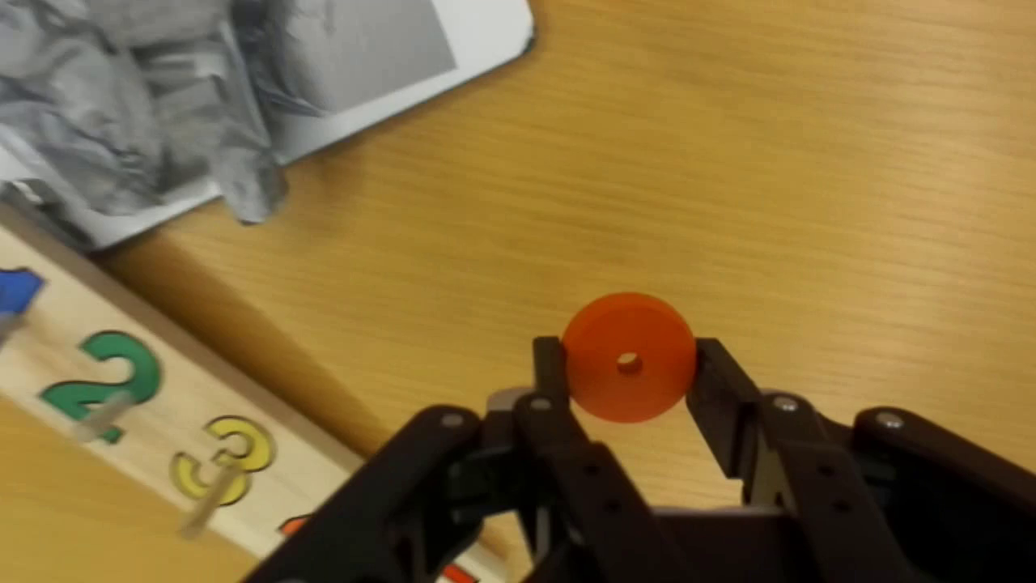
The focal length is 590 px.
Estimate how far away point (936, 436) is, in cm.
11.3
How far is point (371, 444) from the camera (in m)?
0.229
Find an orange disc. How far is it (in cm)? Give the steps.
Position in the image: (631, 355)
Endpoints: (622, 293), (639, 421)
Size in pixels = √((639 - 622)² + (421 - 293)²) = 129 px
Actual size ≈ 3.6 cm
Depth = focal length × actual size / size in pixels = 590 × 3.6 / 129 = 16.5 cm
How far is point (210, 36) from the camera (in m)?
0.168
